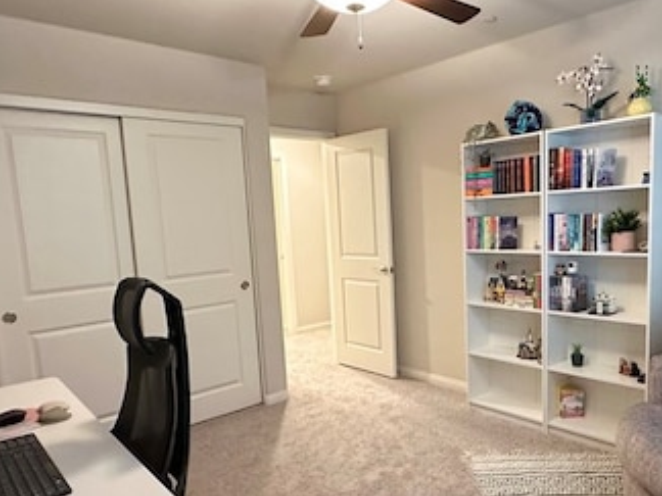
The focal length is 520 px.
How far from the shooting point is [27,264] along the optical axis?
121 inches

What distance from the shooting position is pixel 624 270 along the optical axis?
271cm

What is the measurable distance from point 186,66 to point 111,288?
1.45m

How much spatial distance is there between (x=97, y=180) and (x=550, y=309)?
2.75 meters

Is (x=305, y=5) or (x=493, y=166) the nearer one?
(x=305, y=5)

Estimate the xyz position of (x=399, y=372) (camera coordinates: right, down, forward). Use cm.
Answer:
(61, 105, 422)

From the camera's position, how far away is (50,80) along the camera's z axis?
10.1ft

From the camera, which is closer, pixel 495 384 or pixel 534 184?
pixel 534 184

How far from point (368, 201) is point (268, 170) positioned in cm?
88

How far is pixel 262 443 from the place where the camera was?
314 centimetres

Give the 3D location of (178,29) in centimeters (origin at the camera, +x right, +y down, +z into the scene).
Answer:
(-79, -119, 308)

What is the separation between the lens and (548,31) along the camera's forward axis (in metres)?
2.98

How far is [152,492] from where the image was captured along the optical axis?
48.9 inches

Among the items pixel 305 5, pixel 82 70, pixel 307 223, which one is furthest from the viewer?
pixel 307 223

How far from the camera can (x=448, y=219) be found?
3.73 meters

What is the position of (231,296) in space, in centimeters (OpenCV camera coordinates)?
(-64, 35, 370)

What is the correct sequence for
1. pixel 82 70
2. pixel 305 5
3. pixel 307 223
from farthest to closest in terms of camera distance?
pixel 307 223 > pixel 82 70 > pixel 305 5

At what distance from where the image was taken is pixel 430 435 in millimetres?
3031

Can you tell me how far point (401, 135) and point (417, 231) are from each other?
75 centimetres

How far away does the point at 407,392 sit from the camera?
382cm

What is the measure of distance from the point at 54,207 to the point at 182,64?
1.15m

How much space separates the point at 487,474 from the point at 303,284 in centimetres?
387

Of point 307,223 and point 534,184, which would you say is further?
point 307,223
